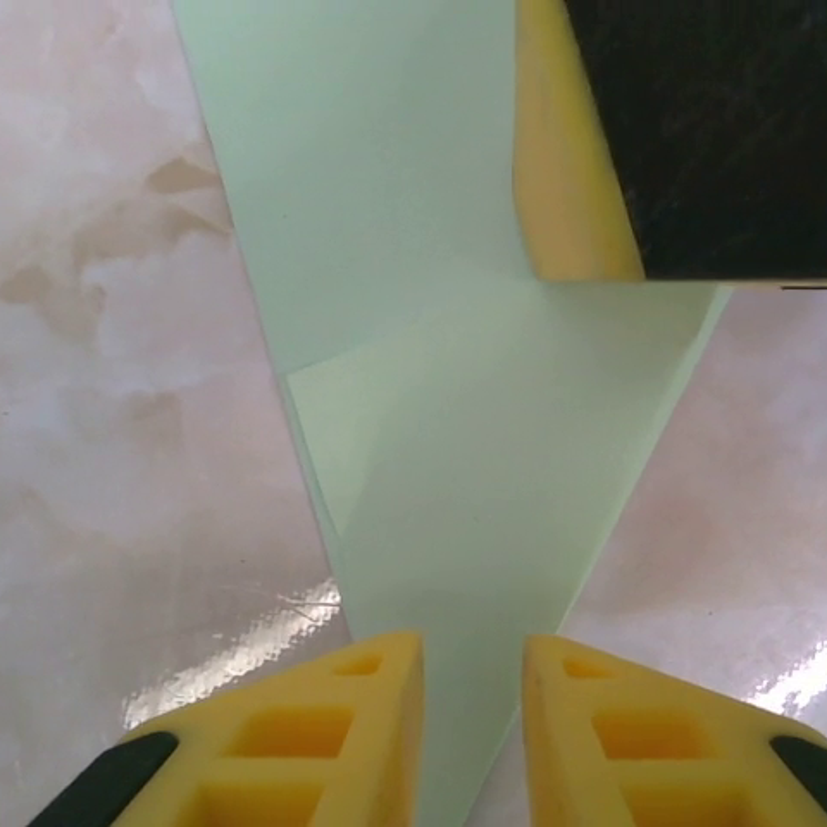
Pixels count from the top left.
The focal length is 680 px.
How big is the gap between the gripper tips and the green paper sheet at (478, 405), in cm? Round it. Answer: 5 cm.
